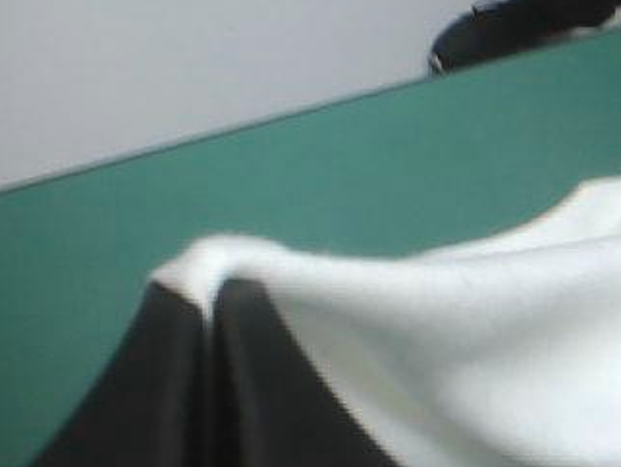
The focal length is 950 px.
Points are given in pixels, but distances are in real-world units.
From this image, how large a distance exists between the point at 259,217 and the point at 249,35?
112.1 centimetres

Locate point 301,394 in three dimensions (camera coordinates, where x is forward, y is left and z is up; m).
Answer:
(0.091, 0.001, -0.015)

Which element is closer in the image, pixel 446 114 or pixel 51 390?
pixel 51 390

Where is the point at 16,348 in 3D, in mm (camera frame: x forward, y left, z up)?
(430, 132, -52)

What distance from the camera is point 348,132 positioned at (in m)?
0.519

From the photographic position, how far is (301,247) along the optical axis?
477 mm

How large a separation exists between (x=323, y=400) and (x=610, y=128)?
484 mm

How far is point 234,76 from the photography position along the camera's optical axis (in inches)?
59.29

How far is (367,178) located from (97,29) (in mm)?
1131

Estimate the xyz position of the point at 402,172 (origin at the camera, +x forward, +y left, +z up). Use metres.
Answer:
(0.507, -0.048, 0.032)

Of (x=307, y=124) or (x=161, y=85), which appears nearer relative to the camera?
(x=307, y=124)

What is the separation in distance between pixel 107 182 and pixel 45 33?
3.663 feet

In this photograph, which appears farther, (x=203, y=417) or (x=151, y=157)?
(x=151, y=157)

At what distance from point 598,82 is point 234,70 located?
101.1cm

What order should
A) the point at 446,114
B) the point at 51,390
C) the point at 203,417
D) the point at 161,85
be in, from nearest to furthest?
the point at 203,417, the point at 51,390, the point at 446,114, the point at 161,85

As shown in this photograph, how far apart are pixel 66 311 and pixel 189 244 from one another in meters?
0.068

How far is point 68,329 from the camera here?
0.437m

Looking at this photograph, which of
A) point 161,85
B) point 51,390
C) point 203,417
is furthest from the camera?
point 161,85

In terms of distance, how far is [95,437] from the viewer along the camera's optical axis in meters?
0.083

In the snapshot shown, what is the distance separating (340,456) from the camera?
0.081 m

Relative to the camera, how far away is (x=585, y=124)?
0.539 metres

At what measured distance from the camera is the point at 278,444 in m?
0.083

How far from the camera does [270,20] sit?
1.577m
